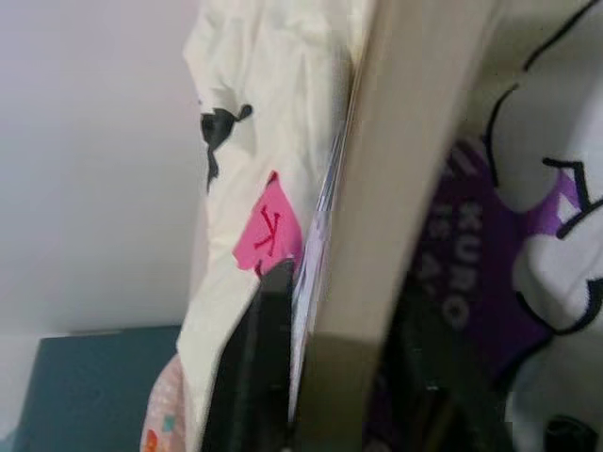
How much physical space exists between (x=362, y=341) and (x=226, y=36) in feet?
1.33

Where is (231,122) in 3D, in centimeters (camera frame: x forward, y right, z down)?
(34.3, -6.4, -8.8)

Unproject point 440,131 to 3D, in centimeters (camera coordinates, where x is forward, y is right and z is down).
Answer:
(6.1, 2.2, -1.4)

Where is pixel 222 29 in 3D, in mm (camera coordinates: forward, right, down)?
(416, -88, -209)

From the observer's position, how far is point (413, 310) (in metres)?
0.07

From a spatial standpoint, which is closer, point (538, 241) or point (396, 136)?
point (396, 136)

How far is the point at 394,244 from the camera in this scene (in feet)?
0.21

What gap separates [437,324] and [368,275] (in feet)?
0.06

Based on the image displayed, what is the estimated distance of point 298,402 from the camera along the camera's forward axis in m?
0.07

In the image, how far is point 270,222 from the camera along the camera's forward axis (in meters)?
0.20

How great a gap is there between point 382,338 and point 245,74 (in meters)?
0.32

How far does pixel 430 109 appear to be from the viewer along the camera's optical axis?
2.36 inches

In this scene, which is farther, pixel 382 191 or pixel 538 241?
pixel 538 241

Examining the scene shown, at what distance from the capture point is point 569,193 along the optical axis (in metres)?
0.09

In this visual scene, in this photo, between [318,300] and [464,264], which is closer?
[318,300]

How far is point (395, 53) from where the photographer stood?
0.06 metres

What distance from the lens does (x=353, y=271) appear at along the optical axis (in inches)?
2.52

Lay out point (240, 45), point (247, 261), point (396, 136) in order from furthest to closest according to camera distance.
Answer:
point (240, 45), point (247, 261), point (396, 136)

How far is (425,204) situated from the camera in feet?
0.21

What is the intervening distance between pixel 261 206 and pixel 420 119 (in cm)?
15.8

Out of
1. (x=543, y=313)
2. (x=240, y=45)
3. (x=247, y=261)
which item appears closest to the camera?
(x=543, y=313)

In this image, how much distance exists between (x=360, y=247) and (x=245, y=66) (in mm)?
317

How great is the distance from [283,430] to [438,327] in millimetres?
33
